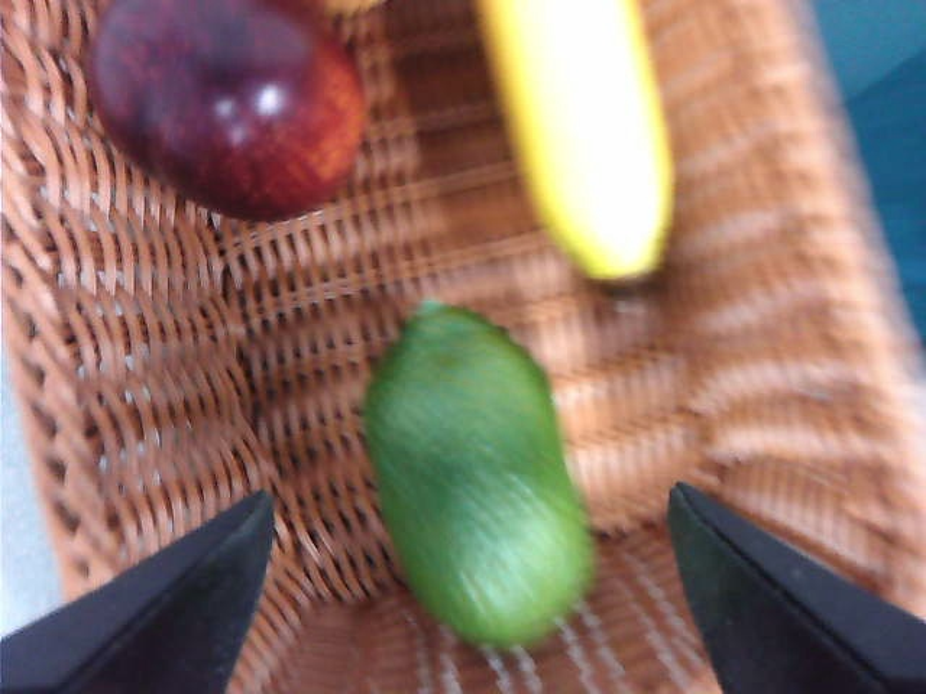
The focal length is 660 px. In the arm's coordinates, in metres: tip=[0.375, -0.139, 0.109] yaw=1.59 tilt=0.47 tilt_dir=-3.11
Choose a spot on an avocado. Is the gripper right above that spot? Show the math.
Avocado: at (475, 476)
Spot straight below the gripper: (479, 492)
Error right in the picture ≈ -0.001 m
Error up in the picture ≈ 0.003 m
Picture right, in the arm's axes = (cos(yaw), sin(yaw)) = (cos(1.59), sin(1.59)) = (-0.019, 1.000)
Picture up, in the arm's axes = (-sin(yaw), cos(yaw)) = (-1.000, -0.019)
Move = error right × picture right + error up × picture up = -0.001 × (-0.019, 1.000) + 0.003 × (-1.000, -0.019) = (-0.003, -0.001) m
Goal = tip + move = (0.375, -0.139) + (-0.003, -0.001) = (0.372, -0.140) m
Length of the move = √((-0.003)² + (-0.001)²) = 0.003 m
Lined up (within 0.02 m)? 0.003 < 0.02, so yes
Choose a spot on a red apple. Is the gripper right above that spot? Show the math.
Red apple: at (224, 103)
Spot straight below the gripper: (479, 492)
Error right in the picture ≈ -0.055 m
Error up in the picture ≈ 0.086 m
Picture right, in the arm's axes = (cos(yaw), sin(yaw)) = (cos(1.59), sin(1.59)) = (-0.019, 1.000)
Picture up, in the arm's axes = (-sin(yaw), cos(yaw)) = (-1.000, -0.019)
Move = error right × picture right + error up × picture up = -0.055 × (-0.019, 1.000) + 0.086 × (-1.000, -0.019) = (-0.085, -0.057) m
Goal = tip + move = (0.375, -0.139) + (-0.085, -0.057) = (0.290, -0.196) m
Length of the move = √((-0.085)² + (-0.057)²) = 0.102 m
Lined up (within 0.02 m)? 0.102 ≥ 0.02, so no
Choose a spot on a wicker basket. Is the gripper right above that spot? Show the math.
Wicker basket: at (145, 405)
Spot straight below the gripper: (479, 492)
Error right in the picture ≈ -0.083 m
Error up in the picture ≈ 0.020 m
Picture right, in the arm's axes = (cos(yaw), sin(yaw)) = (cos(1.59), sin(1.59)) = (-0.019, 1.000)
Picture up, in the arm's axes = (-sin(yaw), cos(yaw)) = (-1.000, -0.019)
Move = error right × picture right + error up × picture up = -0.083 × (-0.019, 1.000) + 0.020 × (-1.000, -0.019) = (-0.018, -0.083) m
Goal = tip + move = (0.375, -0.139) + (-0.018, -0.083) = (0.357, -0.222) m
Length of the move = √((-0.018)² + (-0.083)²) = 0.085 m
Lined up (within 0.02 m)? 0.085 ≥ 0.02, so no
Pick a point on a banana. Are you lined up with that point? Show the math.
Banana: at (579, 125)
Spot straight below the gripper: (479, 492)
Error right in the picture ≈ 0.027 m
Error up in the picture ≈ 0.091 m
Picture right, in the arm's axes = (cos(yaw), sin(yaw)) = (cos(1.59), sin(1.59)) = (-0.019, 1.000)
Picture up, in the arm's axes = (-sin(yaw), cos(yaw)) = (-1.000, -0.019)
Move = error right × picture right + error up × picture up = 0.027 × (-0.019, 1.000) + 0.091 × (-1.000, -0.019) = (-0.092, 0.025) m
Goal = tip + move = (0.375, -0.139) + (-0.092, 0.025) = (0.283, -0.114) m
Length of the move = √((-0.092)² + 0.025²) = 0.095 m
Lined up (within 0.02 m)? 0.095 ≥ 0.02, so no
